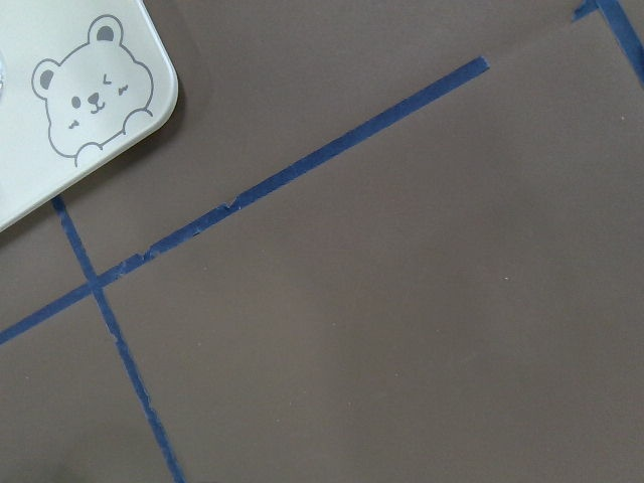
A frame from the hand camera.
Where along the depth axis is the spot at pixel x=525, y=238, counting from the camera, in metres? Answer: Close to 0.284 m.
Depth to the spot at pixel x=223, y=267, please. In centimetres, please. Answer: Close to 33.8 cm.
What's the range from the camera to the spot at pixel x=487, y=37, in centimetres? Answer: The camera is 28.5 cm from the spot at pixel x=487, y=37.
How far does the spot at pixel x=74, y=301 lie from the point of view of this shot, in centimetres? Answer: Looks like 37.4 cm.
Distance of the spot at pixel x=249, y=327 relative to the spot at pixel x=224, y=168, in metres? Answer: Somewhere around 0.116 m.
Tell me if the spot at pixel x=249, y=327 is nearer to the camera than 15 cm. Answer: nope
